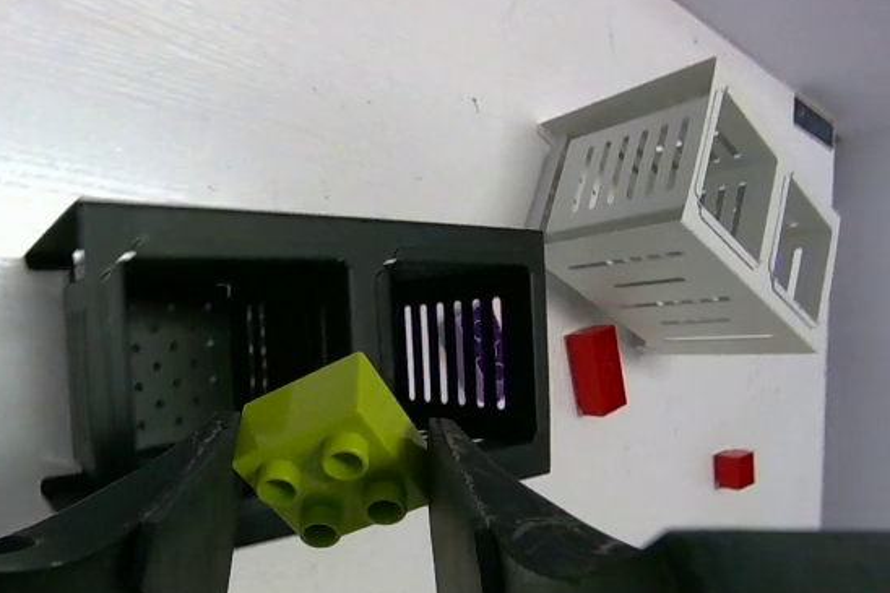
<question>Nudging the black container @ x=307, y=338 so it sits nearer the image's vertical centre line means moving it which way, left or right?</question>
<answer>Right.</answer>
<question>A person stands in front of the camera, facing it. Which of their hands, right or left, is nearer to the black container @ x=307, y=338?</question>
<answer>Right.</answer>
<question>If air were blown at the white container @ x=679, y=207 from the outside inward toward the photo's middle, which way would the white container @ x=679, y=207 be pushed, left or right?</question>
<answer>Left.</answer>
